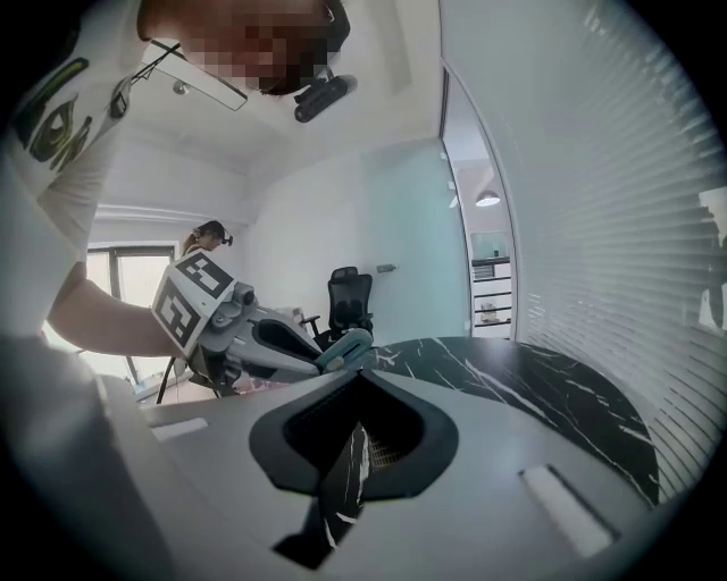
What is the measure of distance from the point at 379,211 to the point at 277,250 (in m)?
1.481

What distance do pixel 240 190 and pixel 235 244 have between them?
0.948 meters

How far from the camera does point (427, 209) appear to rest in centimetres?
155.6

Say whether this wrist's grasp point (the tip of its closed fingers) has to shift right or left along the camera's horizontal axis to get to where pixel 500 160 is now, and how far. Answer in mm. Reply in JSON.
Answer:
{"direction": "right", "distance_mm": 642}

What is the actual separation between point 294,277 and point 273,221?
0.884 meters

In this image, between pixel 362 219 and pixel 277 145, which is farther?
pixel 277 145

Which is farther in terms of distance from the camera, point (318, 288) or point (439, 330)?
point (318, 288)

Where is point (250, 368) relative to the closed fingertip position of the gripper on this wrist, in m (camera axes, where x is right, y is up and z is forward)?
(-0.111, -0.030, 0.044)

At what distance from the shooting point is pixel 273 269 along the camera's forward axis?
7.476ft

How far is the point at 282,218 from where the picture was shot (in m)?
2.118

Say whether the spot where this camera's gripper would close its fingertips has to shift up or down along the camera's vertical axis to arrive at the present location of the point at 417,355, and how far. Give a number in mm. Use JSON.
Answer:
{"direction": "down", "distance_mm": 175}

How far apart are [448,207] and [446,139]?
2.539 feet

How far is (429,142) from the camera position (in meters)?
1.422

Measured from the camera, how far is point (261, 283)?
94.23 inches

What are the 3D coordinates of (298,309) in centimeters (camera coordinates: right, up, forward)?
(-61.2, -19.2, 153.4)

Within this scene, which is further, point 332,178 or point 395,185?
point 332,178

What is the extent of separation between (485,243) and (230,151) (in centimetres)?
395.7

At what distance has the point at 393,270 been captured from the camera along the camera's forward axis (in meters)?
1.748

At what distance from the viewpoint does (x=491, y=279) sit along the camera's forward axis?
1705 mm

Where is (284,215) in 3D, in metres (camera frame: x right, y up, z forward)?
(-1.075, 1.001, 2.100)

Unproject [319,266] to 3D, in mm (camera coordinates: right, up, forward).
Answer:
(-532, 273, 2022)

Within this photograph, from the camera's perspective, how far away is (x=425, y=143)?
4.721ft

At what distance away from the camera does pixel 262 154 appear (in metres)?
2.126

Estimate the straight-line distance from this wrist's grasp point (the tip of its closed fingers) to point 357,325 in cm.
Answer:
173.8

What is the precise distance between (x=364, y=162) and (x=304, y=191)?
822mm
